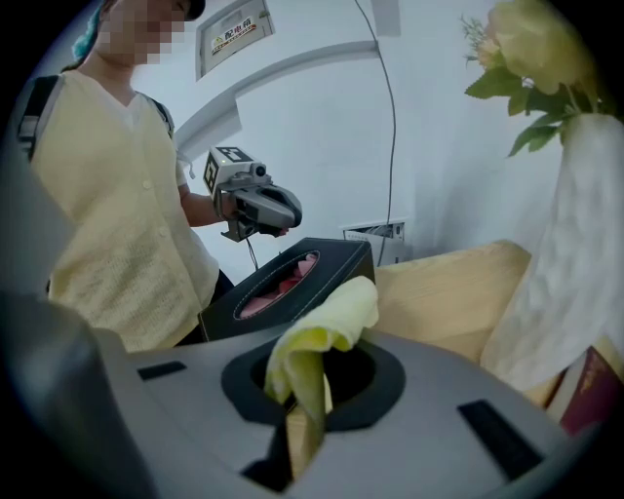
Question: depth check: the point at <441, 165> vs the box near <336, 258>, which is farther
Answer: The point at <441, 165>

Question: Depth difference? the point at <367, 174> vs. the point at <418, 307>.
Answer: 38.6 cm

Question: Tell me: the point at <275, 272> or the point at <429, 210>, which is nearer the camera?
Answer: The point at <275, 272>

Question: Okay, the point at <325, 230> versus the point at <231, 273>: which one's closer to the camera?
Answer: The point at <325, 230>

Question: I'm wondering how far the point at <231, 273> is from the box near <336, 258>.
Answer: 117.4 cm

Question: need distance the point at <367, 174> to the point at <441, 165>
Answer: 29.0 cm

